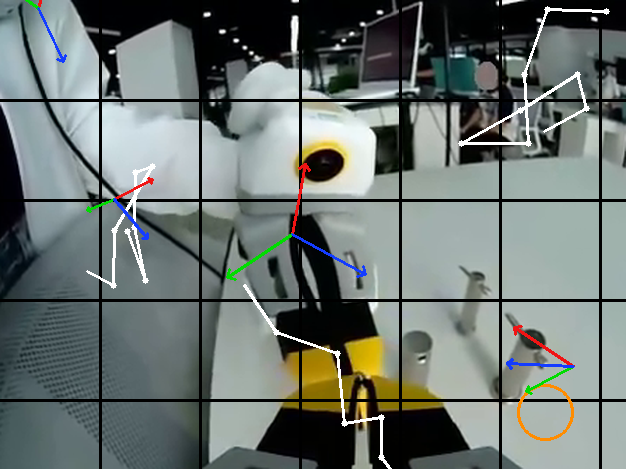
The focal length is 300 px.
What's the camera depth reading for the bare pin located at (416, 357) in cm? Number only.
15.6
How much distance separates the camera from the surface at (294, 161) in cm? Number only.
14.2
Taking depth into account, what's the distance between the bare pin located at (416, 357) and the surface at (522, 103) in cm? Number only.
290.5
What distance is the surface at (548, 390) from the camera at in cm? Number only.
15.4
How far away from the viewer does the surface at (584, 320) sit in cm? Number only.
19.6
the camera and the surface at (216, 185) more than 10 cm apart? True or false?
true
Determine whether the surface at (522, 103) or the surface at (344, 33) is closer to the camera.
surface at (522, 103)
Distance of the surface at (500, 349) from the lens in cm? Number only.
20.5
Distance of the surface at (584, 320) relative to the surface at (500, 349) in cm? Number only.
11.3
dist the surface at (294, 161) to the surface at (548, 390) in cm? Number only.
24.9
